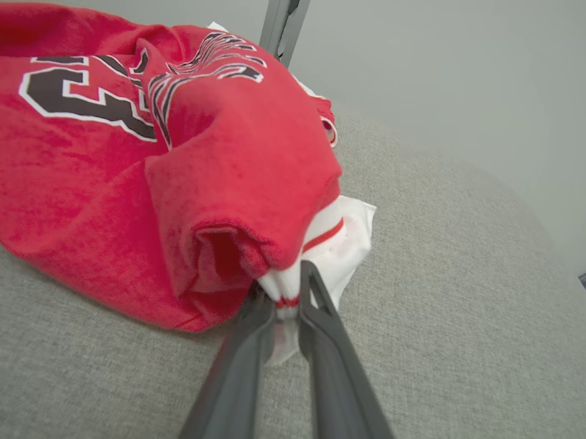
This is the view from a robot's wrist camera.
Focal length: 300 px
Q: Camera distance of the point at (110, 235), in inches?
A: The depth is 4.4 inches.
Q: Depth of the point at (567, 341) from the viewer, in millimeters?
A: It's roughly 208 millimeters from the lens.
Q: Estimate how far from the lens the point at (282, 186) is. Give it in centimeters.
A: Approximately 8.4 centimeters.
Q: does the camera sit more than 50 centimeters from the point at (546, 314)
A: Nope.
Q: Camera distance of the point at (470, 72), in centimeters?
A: Close to 58.0 centimeters.
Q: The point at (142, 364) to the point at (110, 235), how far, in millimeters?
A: Straight line: 50 millimeters.
